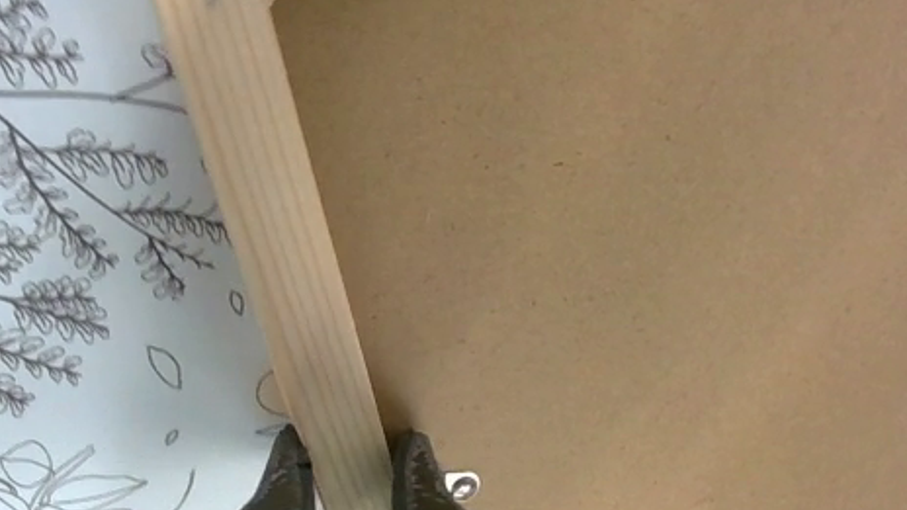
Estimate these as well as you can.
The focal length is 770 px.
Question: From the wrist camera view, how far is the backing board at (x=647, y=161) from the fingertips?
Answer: The gap is 79 millimetres.

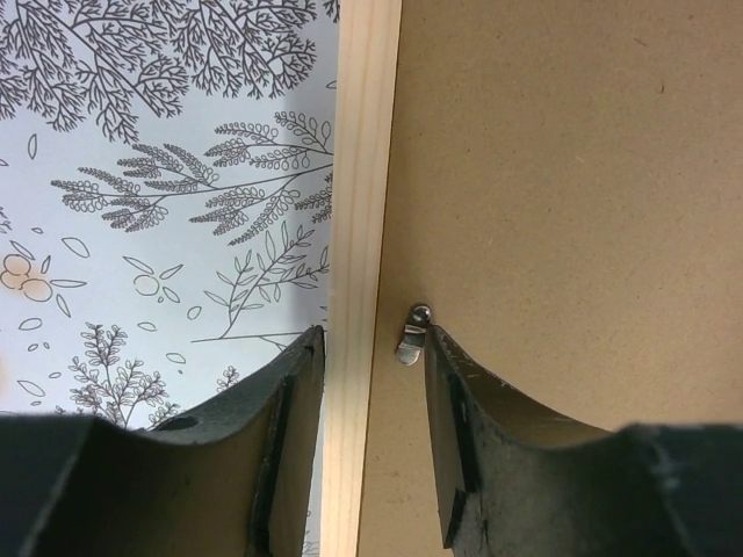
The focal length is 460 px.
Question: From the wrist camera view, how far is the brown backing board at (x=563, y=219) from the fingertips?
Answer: The gap is 72 millimetres.

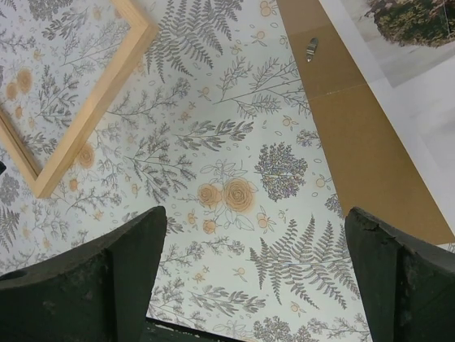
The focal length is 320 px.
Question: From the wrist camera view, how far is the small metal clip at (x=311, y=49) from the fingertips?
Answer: The gap is 226 millimetres.

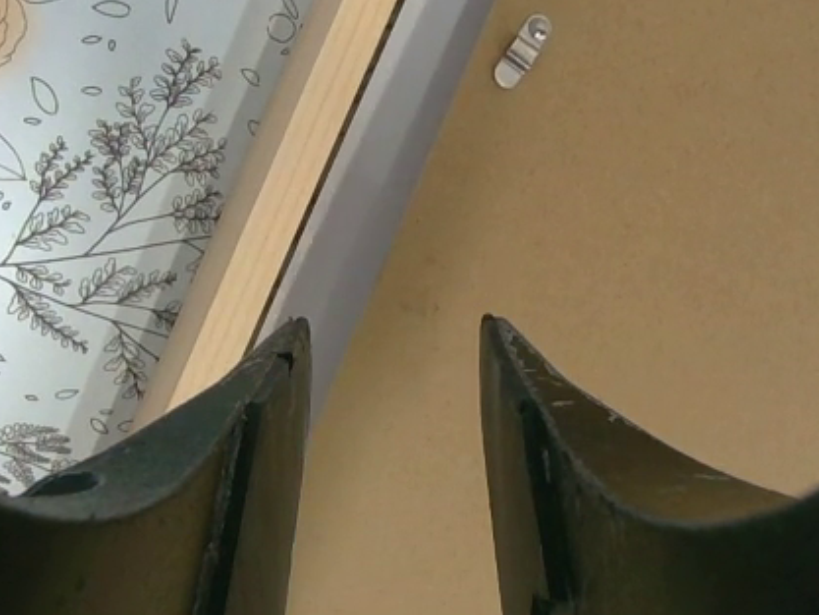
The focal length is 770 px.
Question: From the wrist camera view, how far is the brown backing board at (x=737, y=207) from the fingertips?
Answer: The gap is 145 millimetres.

